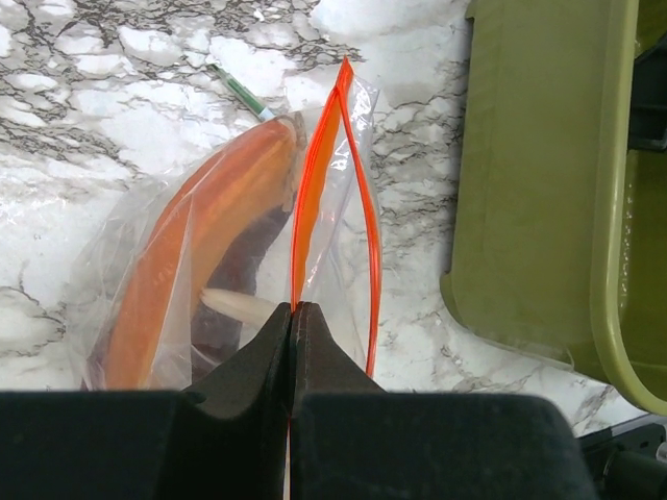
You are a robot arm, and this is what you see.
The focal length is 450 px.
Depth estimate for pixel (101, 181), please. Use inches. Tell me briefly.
From the viewpoint of this photo, pixel (101, 181) is 11.1 inches away.

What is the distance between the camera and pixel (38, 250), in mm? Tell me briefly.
The camera is separated from pixel (38, 250) by 267 millimetres.

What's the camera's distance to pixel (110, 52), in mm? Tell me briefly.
The distance from the camera to pixel (110, 52) is 286 millimetres.

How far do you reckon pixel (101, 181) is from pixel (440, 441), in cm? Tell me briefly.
distance from pixel (101, 181) to pixel (440, 441) is roughly 30.1 centimetres

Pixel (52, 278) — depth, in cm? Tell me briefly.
From the lens, pixel (52, 278) is about 27.0 centimetres away.

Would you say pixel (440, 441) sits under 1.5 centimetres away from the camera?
No

